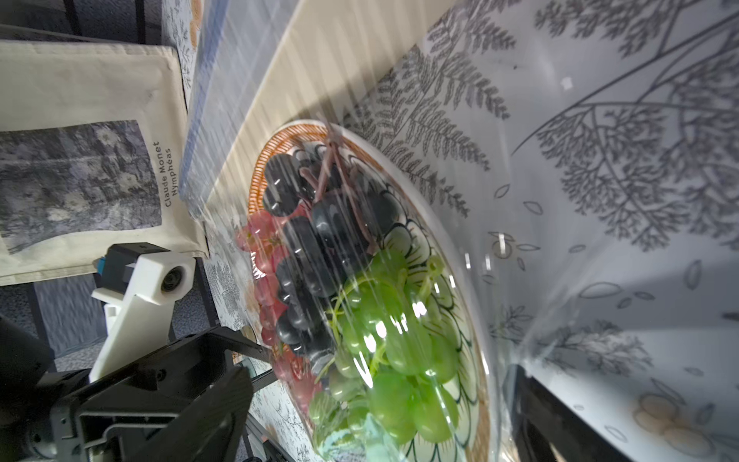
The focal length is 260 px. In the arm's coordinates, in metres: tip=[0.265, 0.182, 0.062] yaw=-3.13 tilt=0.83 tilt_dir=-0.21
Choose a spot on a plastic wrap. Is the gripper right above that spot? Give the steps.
Plastic wrap: pixel (535, 141)
Spot straight below the gripper: (396, 363)
Error right in the picture ≈ 0.024 m
Error up in the picture ≈ 0.079 m
Picture right, in the arm's axes = (cos(yaw), sin(yaw)) = (cos(-3.13), sin(-3.13)) = (-1.000, -0.012)
Picture up, in the arm's axes = (-sin(yaw), cos(yaw)) = (0.012, -1.000)
Move = error right × picture right + error up × picture up = 0.024 × (-1.000, -0.012) + 0.079 × (0.012, -1.000) = (-0.023, -0.079) m
Goal = tip + move = (0.265, 0.182) + (-0.023, -0.079) = (0.242, 0.103) m
Length of the move = √((-0.023)² + (-0.079)²) = 0.082 m
Lined up (within 0.02 m)? 0.082 ≥ 0.02, so no
